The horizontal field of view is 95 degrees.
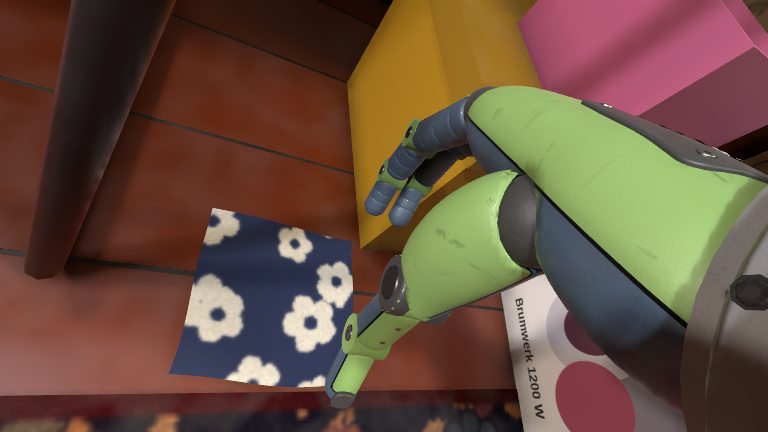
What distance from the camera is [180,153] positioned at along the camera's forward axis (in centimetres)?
34.9

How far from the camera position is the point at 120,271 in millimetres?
287

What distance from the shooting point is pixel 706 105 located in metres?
0.23

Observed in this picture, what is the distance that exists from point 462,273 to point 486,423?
0.38 metres

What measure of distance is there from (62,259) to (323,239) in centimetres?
21.1

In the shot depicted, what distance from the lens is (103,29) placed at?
9.9 cm

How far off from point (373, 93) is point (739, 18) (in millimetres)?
324

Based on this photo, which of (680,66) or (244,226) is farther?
(244,226)

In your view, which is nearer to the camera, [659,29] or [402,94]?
[659,29]

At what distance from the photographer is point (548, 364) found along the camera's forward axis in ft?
1.30

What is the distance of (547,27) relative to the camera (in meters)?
0.29

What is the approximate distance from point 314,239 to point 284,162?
0.10 metres

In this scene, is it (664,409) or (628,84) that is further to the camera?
(664,409)

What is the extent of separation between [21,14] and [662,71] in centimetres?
53.3

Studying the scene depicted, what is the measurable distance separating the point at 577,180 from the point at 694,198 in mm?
17

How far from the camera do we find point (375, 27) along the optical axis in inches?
23.25

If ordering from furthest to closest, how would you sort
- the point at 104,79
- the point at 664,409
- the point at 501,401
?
the point at 501,401 > the point at 664,409 > the point at 104,79

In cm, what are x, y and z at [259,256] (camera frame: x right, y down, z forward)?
(-12.2, 4.0, 34.6)

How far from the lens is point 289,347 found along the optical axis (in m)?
0.33

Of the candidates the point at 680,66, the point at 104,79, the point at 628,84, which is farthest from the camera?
the point at 628,84

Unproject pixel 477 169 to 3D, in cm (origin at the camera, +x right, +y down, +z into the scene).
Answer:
(6.8, -3.4, 25.5)

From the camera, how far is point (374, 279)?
39.7 cm

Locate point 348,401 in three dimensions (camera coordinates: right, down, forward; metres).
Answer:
(-0.016, 0.081, 0.154)
